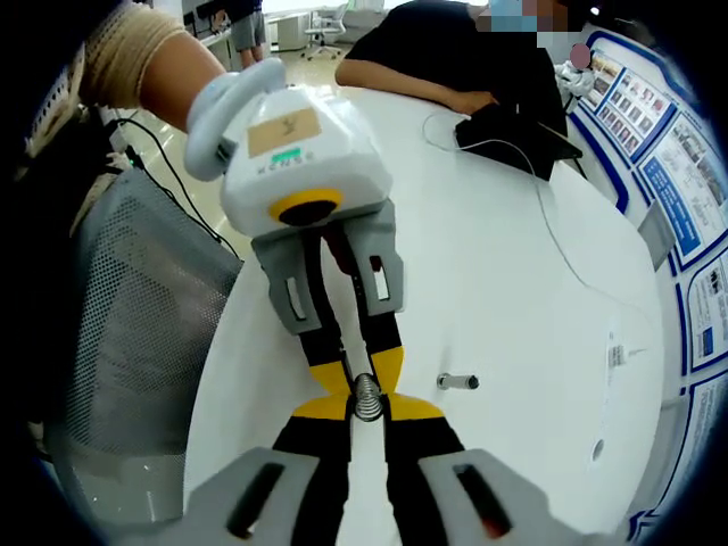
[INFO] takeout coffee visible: false
